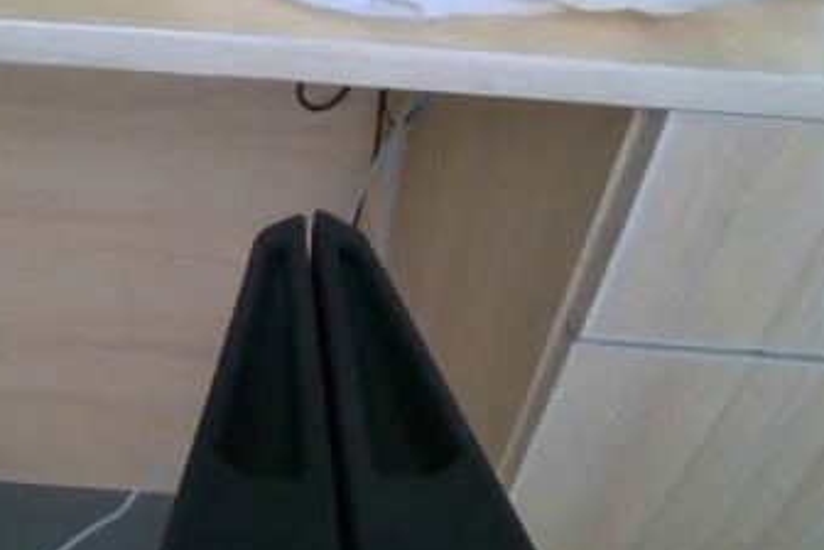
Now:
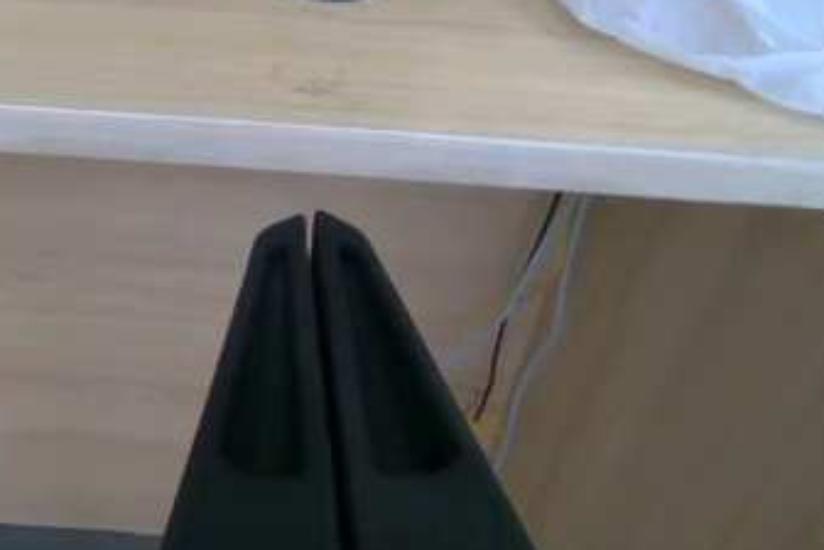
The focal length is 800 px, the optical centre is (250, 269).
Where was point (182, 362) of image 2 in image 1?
[51, 315]
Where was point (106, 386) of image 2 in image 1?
out of view
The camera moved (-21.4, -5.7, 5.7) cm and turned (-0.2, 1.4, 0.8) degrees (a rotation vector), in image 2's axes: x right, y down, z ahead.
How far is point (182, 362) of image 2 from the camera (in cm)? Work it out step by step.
Same point in image 1: (51, 315)
Lens distortion: small
Without the rotation = (51, 315) rotated by (0.2, -1.4, -0.8) degrees = (31, 315)
Disparity in x = 31 - 182 = -151 px
Pixels from centre = 31 - 250 = -219 px
Depth = (focal length * move right - pixels from centre * move ahead) / disparity = (800 * (-21.4) - (-219) * 5.7) / (-151) = (-17120 - (-1248.3)) / (-151) = -15871.7 / (-151) = 105.1 cm
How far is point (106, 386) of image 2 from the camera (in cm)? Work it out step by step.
Same point in image 1: out of view, so can't triangulate
Estimated depth ~ 107.5 cm
